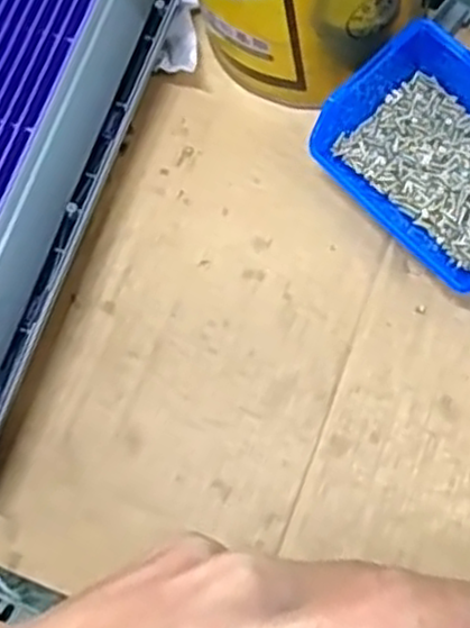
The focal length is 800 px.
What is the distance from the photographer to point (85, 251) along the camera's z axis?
412 millimetres

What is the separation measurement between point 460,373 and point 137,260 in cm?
16.7

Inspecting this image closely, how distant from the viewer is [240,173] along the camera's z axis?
0.41 meters

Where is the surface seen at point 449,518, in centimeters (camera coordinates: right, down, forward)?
(9.5, 8.9, 36.0)

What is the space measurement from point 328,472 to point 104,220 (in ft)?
0.54

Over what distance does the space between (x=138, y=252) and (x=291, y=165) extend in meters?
0.09

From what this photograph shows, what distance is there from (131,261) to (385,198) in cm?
13.0

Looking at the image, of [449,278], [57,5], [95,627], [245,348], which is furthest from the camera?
[57,5]

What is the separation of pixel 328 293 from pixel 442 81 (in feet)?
0.40

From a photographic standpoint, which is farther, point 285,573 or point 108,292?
point 108,292

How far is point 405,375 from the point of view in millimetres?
374

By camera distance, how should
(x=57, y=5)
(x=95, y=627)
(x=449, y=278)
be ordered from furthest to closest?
(x=57, y=5) > (x=449, y=278) > (x=95, y=627)

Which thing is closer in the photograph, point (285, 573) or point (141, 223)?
point (285, 573)

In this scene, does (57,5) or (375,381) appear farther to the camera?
(57,5)

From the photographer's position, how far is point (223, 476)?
379 millimetres

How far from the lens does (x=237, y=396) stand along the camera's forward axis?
384 mm

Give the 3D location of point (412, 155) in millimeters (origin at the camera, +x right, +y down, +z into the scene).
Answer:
(87, -78, 381)

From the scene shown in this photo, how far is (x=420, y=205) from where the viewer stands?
1.235 feet

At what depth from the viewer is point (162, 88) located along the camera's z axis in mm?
421

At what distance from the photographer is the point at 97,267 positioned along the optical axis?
41.1cm

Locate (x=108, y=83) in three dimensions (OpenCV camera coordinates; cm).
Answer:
(-6.3, -11.6, 40.2)

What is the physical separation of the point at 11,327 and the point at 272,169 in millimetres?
144

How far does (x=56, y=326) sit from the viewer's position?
0.41 meters
